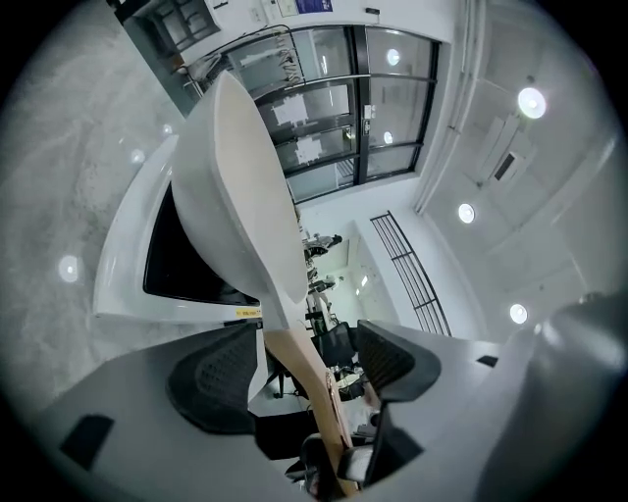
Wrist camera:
<question>The spot at pixel (x=368, y=308) and the spot at pixel (x=295, y=141): distance, in m?</question>
<answer>My estimate is 5.27 m.</answer>
<question>Depth comparison between the spot at pixel (x=303, y=196) and the spot at pixel (x=388, y=213): which is farther?</question>
<answer>The spot at pixel (x=388, y=213) sits farther back.</answer>
<question>Roughly how far is the spot at pixel (x=414, y=301) from the spot at pixel (x=332, y=254) in the actual scene, in m?</question>
<answer>Approximately 3.00 m.</answer>
<question>What is the depth value of the spot at pixel (x=295, y=141), in m?</question>
<answer>Maybe 2.27 m.</answer>
<question>Estimate the true distance between the spot at pixel (x=303, y=196) and the spot at pixel (x=388, y=213). In m, please.</question>
<answer>approx 2.63 m</answer>
